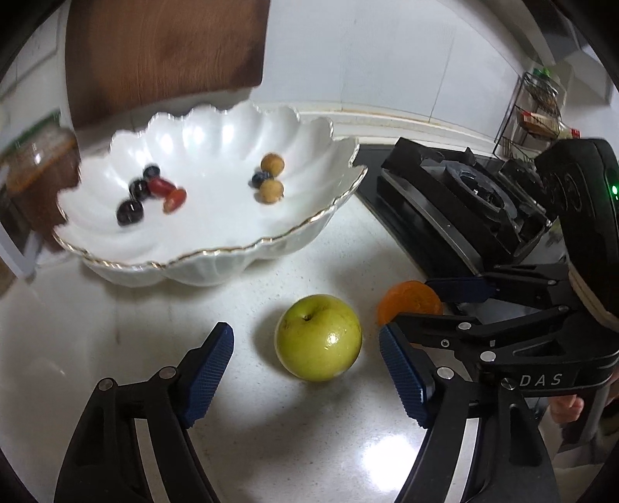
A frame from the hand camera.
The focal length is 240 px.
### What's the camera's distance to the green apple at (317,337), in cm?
about 10.8 centimeters

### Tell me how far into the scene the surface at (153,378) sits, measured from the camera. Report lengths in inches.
about 2.6 inches

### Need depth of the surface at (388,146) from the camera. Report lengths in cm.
about 36.9 centimeters

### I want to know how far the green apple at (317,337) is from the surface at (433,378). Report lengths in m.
about 0.056 meters

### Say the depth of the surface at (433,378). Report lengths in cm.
about 6.9 centimeters

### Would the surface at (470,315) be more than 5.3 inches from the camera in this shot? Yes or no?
yes

